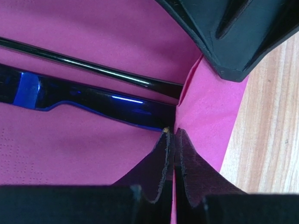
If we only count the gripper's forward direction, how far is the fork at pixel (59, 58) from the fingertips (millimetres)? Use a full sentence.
Along where the gripper points, the separation between its tips and the fork at pixel (59, 58) is 29 millimetres.

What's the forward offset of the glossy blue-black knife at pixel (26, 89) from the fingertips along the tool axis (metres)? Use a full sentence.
Along the tool axis, the glossy blue-black knife at pixel (26, 89) sits beyond the tool tip by 0.014 metres.

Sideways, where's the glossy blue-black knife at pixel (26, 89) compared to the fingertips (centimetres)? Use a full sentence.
Lining my fingers up with the glossy blue-black knife at pixel (26, 89) takes a sideways move of 7.6 centimetres to the left.

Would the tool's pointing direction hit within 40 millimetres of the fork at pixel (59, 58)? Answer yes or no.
No

